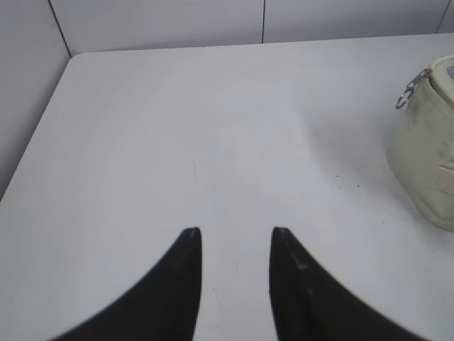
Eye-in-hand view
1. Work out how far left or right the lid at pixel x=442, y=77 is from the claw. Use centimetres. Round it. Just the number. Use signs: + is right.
22
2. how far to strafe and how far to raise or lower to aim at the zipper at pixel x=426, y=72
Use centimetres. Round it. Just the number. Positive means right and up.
[21, 3]
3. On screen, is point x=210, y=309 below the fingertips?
Yes.
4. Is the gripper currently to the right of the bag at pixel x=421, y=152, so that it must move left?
No.
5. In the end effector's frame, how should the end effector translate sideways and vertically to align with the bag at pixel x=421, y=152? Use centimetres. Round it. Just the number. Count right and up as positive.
[21, -6]
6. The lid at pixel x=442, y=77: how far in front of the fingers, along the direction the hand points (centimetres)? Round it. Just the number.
28
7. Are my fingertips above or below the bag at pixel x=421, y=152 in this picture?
Below.
